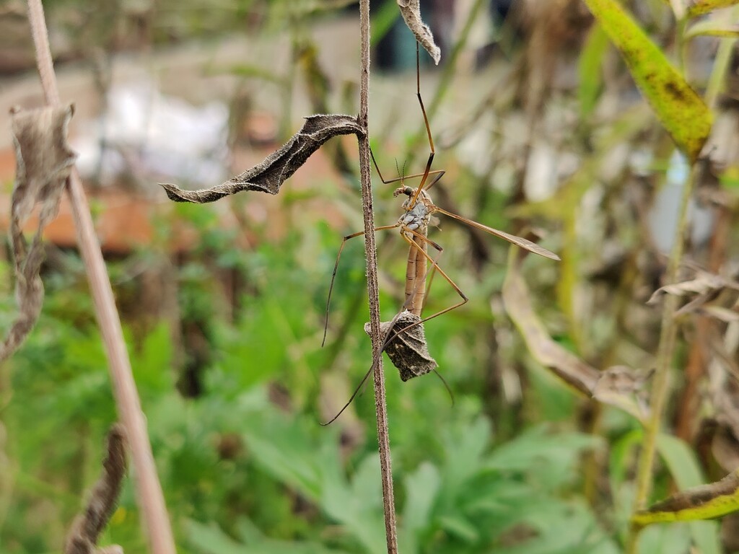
real length of the crane fly at (419, 246) in centimetres?
About 8.1cm
The dried curled leaf at (275, 161) length in centimetres?
About 3.0cm
What depth would a depth sensor at the camera report for the dried curled leaf at (275, 161) in centimetres?
About 15.0cm
